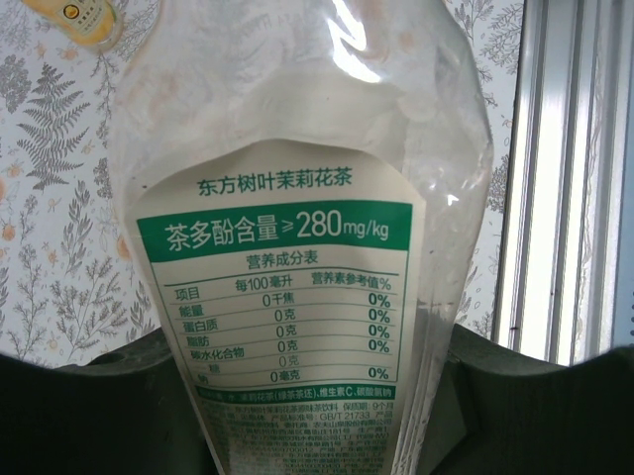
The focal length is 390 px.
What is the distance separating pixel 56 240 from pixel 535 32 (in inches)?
21.40

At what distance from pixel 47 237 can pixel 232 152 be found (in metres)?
0.489

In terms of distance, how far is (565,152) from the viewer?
344 millimetres

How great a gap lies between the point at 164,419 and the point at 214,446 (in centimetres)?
1.9

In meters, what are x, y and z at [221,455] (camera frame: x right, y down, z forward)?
(-0.020, 0.047, 0.082)

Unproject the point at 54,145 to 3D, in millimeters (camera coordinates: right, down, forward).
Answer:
(-305, -109, 453)

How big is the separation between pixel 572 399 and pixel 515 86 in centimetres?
38.7

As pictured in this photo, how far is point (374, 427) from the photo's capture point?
0.077m

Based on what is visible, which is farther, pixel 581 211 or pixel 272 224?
pixel 581 211

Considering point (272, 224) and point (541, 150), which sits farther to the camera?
point (541, 150)

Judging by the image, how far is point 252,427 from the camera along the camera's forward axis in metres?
0.076

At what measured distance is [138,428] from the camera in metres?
0.061

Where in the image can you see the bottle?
(298, 248)

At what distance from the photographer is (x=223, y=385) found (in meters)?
0.071

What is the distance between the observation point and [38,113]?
463 millimetres

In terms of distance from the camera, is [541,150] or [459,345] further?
[541,150]

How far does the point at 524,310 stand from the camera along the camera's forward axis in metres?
0.337

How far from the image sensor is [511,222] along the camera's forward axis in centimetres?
34.7
